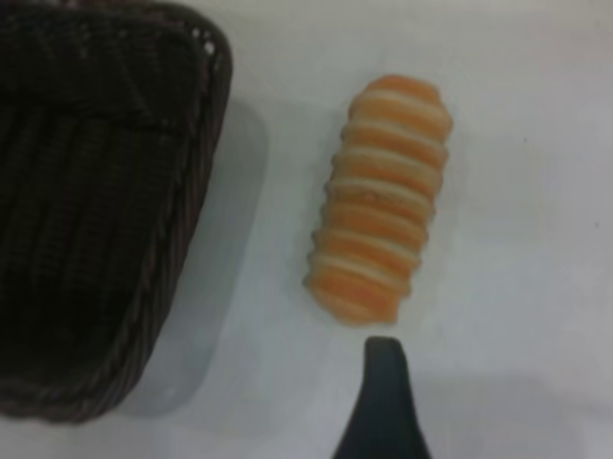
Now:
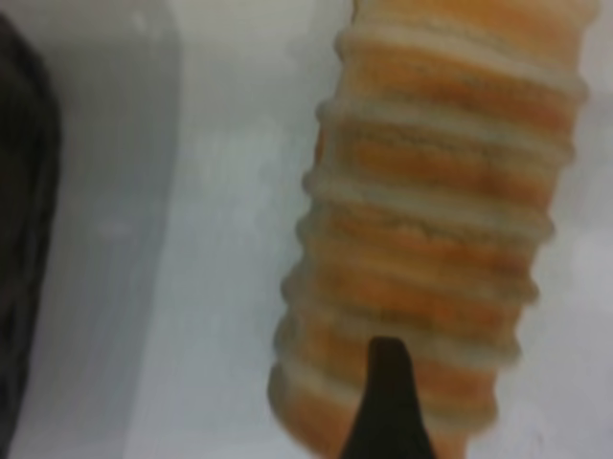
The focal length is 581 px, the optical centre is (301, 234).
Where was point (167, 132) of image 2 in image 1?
[256, 174]
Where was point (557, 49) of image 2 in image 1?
[438, 133]
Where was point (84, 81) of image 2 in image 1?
[217, 151]
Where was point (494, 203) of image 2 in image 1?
[409, 189]
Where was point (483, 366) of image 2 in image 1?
[404, 258]
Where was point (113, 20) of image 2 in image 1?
[234, 125]
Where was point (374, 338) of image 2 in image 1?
on the gripper
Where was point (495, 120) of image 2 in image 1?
[409, 156]
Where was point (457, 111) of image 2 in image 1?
[392, 151]
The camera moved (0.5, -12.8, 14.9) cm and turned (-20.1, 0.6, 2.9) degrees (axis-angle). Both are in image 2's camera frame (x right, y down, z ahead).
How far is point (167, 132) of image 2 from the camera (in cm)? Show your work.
Match in image 1: (256, 174)
Lens distortion: small
Without the rotation = (256, 174) rotated by (20.1, -0.6, -2.9) degrees = (236, -46)
Shift in y = -46 − 132 = -178 px
Pixels from centre = -46 − 234 = -280 px
Depth = (focal length × move down − pixels from centre × move ahead) ÷ shift = (581 × (-12.8) − (-280) × 14.9) ÷ (-178) = (-7436.8 − (-4172)) ÷ (-178) = -3264.8 ÷ (-178) = 18.3 cm
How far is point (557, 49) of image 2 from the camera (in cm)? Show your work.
Match in image 1: (438, 133)
Lens distortion: small
Without the rotation = (438, 133) rotated by (20.1, -0.6, -2.9) degrees = (438, -108)
Shift in y = -108 − 49 = -157 px
Pixels from centre = -108 − 234 = -342 px
Depth = (focal length × move down − pixels from centre × move ahead) ÷ shift = (581 × (-12.8) − (-342) × 14.9) ÷ (-157) = (-7436.8 − (-5095.8)) ÷ (-157) = -2341 ÷ (-157) = 14.9 cm
